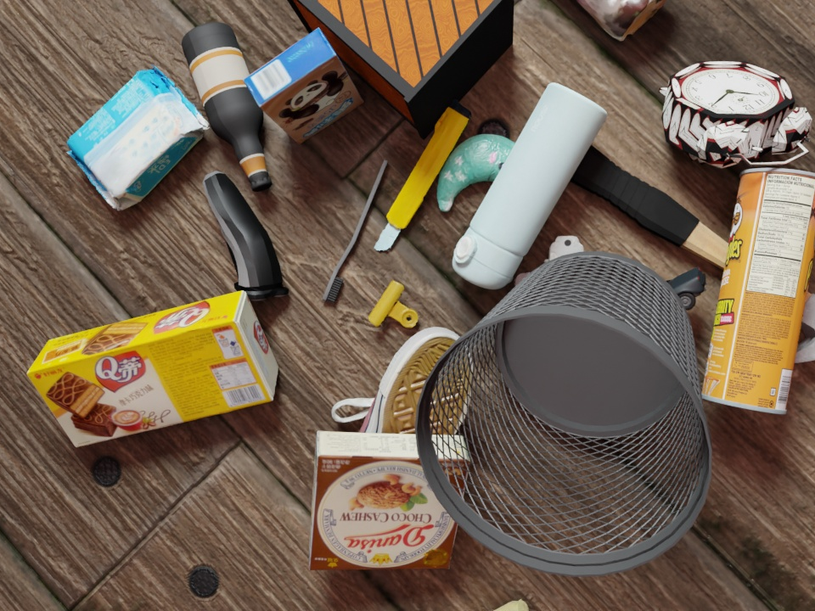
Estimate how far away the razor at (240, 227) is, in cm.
84.6
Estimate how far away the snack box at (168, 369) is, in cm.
82.1
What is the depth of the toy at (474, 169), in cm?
82.0
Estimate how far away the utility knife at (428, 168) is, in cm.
82.6
